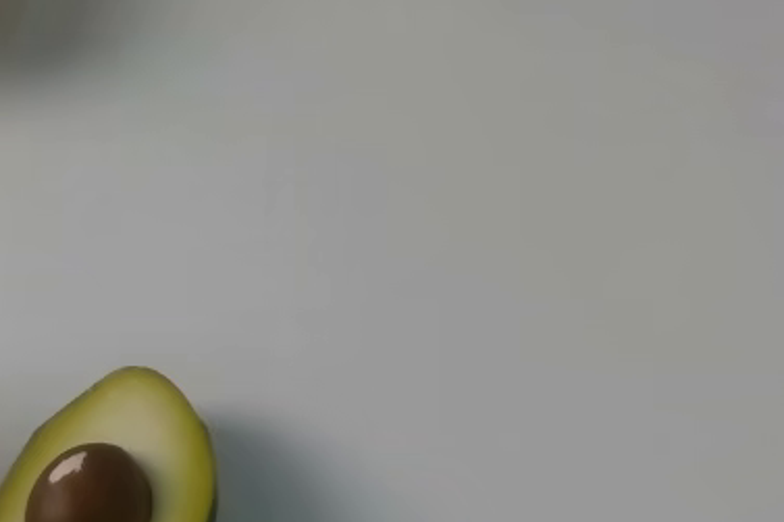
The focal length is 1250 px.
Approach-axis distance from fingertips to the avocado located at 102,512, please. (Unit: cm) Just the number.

17.4

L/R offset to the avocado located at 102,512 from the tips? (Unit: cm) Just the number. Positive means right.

-7.9

